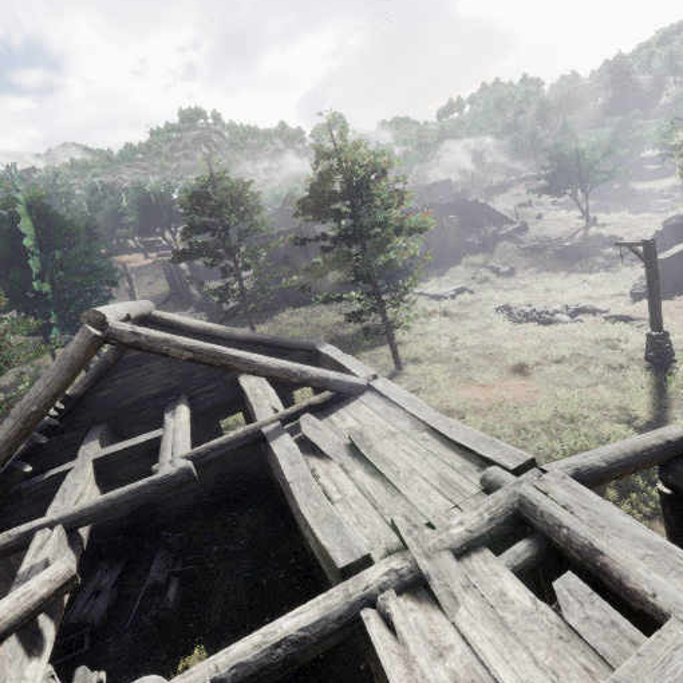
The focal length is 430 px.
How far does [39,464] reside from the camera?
37.7 feet

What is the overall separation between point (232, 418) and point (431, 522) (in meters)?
14.5

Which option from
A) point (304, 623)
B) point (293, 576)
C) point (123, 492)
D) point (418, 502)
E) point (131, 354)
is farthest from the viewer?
point (131, 354)

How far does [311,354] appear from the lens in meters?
13.7

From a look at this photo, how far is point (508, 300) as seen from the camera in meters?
28.2

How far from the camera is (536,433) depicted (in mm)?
13348

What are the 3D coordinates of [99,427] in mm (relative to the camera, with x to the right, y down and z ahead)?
(-6365, 2253, 11424)

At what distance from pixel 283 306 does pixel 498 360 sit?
18.6 meters

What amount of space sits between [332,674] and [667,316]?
22.2 m

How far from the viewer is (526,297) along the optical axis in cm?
2783

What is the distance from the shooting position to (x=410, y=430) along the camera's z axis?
7373 mm

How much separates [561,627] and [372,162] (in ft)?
53.7

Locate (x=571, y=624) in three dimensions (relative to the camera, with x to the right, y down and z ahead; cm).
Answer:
(197, 242, 379)

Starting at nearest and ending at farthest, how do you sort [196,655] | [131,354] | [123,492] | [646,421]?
[123,492], [196,655], [131,354], [646,421]

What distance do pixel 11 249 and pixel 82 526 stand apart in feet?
71.4

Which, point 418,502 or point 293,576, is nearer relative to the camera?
point 418,502

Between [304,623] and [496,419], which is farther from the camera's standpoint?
[496,419]

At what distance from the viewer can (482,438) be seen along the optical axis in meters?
6.38

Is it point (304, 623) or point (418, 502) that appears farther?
point (418, 502)

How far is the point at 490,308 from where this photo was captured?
90.8ft

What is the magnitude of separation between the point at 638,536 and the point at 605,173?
49.1 metres

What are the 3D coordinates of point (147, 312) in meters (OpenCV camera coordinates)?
(-5.21, -0.80, 11.54)

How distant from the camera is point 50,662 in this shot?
32.3ft
